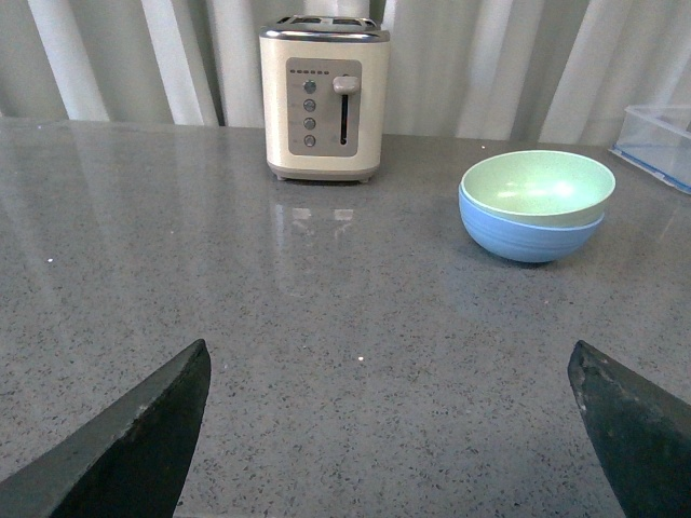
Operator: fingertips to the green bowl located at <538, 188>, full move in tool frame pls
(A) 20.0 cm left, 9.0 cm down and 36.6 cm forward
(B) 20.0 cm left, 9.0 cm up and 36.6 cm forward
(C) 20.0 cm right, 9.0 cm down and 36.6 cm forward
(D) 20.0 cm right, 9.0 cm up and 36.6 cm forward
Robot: (C)
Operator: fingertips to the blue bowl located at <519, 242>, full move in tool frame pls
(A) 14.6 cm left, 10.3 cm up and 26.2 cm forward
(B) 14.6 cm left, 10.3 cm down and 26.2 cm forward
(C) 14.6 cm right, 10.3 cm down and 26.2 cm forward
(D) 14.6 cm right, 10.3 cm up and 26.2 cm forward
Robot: (C)
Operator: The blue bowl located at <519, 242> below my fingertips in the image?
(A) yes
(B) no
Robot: (B)
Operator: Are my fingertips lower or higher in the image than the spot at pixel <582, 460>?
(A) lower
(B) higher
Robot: (B)
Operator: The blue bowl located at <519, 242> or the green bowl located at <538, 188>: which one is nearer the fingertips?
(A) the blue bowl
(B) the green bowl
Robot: (A)
